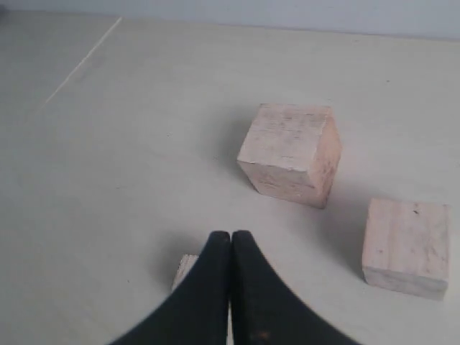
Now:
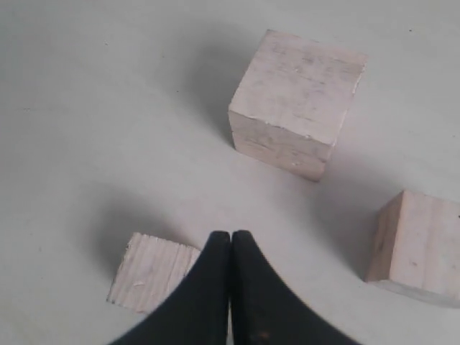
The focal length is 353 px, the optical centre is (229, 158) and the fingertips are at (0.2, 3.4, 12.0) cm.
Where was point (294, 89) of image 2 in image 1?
[280, 139]
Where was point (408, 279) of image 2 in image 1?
[376, 263]
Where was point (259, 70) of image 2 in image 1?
[256, 131]
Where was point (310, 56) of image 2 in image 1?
[289, 115]
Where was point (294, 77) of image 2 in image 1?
[279, 131]
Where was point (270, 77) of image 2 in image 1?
[263, 134]
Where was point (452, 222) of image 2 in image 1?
[409, 216]
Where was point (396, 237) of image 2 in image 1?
[365, 234]
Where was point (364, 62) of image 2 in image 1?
[326, 112]
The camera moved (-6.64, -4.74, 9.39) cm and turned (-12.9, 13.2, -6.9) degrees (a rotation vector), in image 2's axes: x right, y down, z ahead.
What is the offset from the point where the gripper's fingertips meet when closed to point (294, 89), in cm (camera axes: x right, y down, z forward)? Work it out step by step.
In image 1: (280, 139)
Lens distortion: small
Without the rotation = (280, 139) rotated by (12.9, -13.2, 6.9) degrees = (205, 59)
Disparity in x = 205 − 294 = -89 px
Pixels from centre = 205 − 229 = -24 px
Depth = (focal length × move right − pixels from centre × move ahead) / disparity = (353 × (-6.64) − (-24) × 9.39) / (-89) = (-2343.92 − (-225.36)) / (-89) = -2118.56 / (-89) = 23.8 cm
Right of the camera = (x − centre x) × depth / focal length = (294 − 229) × 23.8 / 353 = 4.4 cm
Down from the camera = (y − centre y) × depth / focal length = (89 − 158) × 23.8 / 353 = -4.7 cm
Offset = (right, down, depth) − fingertips = (4.4, -4.7, 23.8) − (0.2, 3.4, 12.0) = (4.2, -8.1, 11.8) cm
Between the fingers? no
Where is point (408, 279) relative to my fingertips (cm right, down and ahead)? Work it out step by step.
In image 1: (376, 263)
Lens distortion: small
Without the rotation = (376, 263) rotated by (12.9, -13.2, 6.9) degrees = (276, 187)
Disparity in x = 276 − 408 = -132 px
Pixels from centre = 276 − 229 = 47 px
Depth = (focal length × move right − pixels from centre × move ahead) / disparity = (353 × (-6.64) − 47 × 9.39) / (-132) = (-2343.92 − 441.33) / (-132) = -2785.25 / (-132) = 21.1 cm
Right of the camera = (x − centre x) × depth / focal length = (408 − 229) × 21.1 / 353 = 10.7 cm
Down from the camera = (y − centre y) × depth / focal length = (279 − 158) × 21.1 / 353 = 7.2 cm
Offset = (right, down, depth) − fingertips = (10.7, 7.2, 21.1) − (0.2, 3.4, 12.0) = (10.5, 3.8, 9.1) cm
Between the fingers? no
